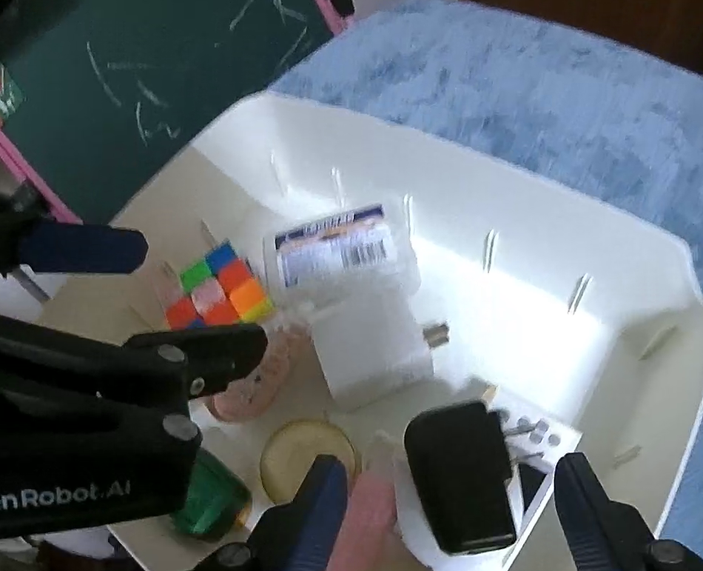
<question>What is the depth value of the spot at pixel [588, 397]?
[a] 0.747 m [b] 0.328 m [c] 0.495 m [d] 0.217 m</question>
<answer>d</answer>
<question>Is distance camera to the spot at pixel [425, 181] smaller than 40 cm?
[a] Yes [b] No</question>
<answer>a</answer>
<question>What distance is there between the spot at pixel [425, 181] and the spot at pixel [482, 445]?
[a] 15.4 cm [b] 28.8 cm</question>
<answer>a</answer>
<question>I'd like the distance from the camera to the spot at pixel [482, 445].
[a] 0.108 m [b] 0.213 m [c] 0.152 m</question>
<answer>c</answer>
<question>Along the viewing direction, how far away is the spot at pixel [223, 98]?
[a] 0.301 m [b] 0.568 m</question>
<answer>b</answer>
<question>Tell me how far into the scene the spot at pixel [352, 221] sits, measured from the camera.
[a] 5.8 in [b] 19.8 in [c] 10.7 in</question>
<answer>c</answer>
